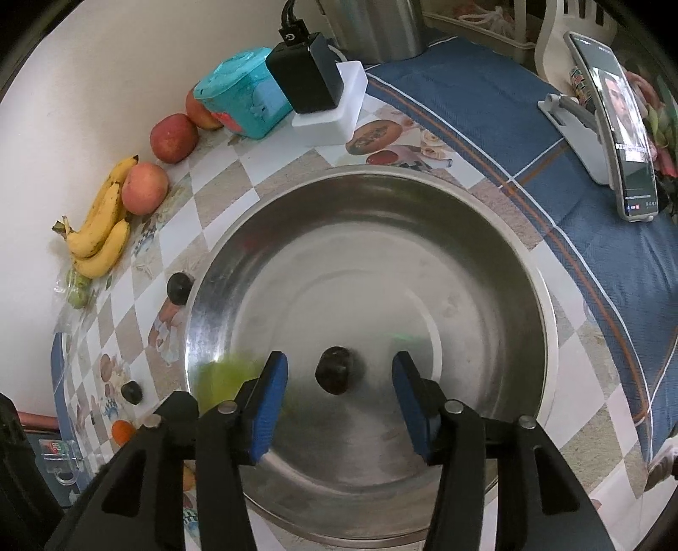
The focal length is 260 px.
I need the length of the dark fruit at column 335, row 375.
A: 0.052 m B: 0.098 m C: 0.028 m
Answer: C
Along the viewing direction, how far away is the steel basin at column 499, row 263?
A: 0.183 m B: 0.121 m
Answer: B
